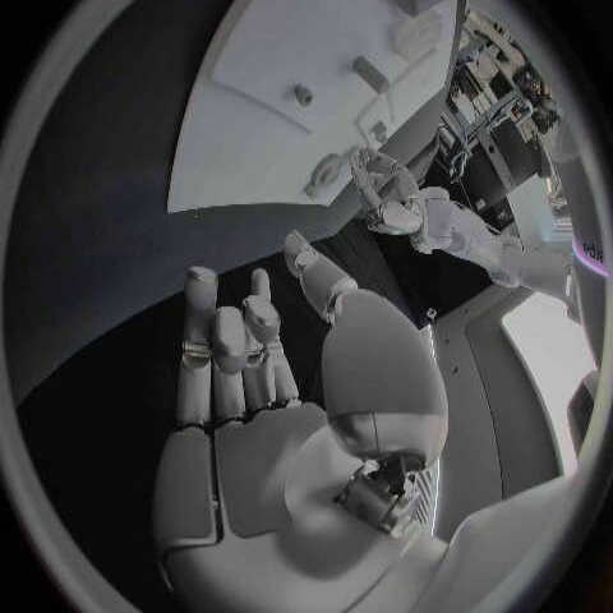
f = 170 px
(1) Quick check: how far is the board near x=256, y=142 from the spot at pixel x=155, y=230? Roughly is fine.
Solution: 13 centimetres
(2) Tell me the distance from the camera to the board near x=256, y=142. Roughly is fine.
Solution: 14 centimetres
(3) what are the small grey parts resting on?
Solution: they're resting on a pale, flat surface.
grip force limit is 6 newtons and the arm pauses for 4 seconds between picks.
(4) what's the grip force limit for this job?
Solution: the grip force limit is 6 newtons.
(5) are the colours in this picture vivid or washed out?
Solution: mostly washed out and greyish
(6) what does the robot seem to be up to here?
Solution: it seems to be getting ready to handle some small parts with its hands.
